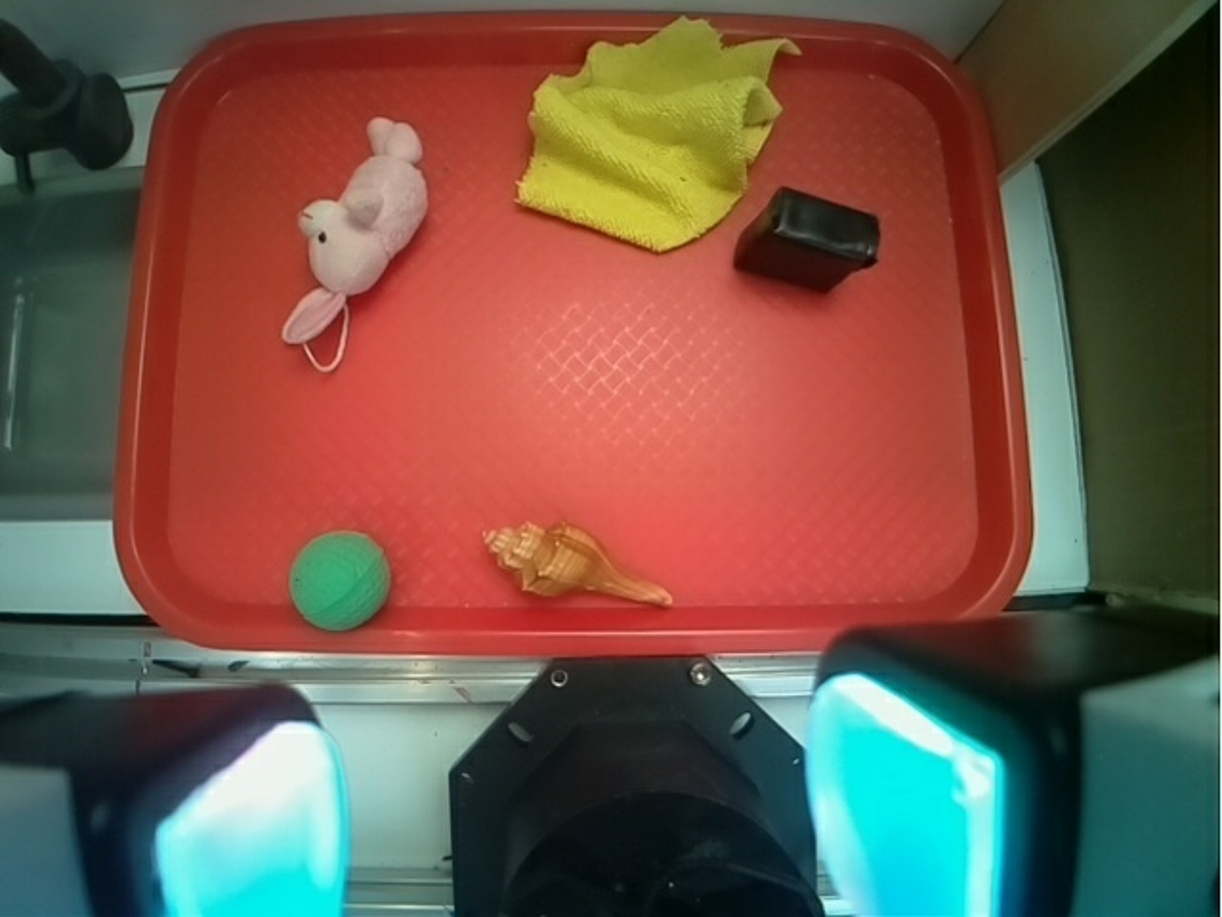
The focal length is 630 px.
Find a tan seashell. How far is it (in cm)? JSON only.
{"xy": [569, 562], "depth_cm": 25.8}
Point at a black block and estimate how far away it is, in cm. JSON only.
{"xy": [808, 241], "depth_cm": 26.2}
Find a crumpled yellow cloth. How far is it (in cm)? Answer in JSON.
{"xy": [652, 132], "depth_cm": 28.8}
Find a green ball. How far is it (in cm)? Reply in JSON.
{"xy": [340, 575], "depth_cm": 24.5}
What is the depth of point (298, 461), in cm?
28.8
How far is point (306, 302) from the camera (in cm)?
27.8
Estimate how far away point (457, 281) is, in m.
0.30
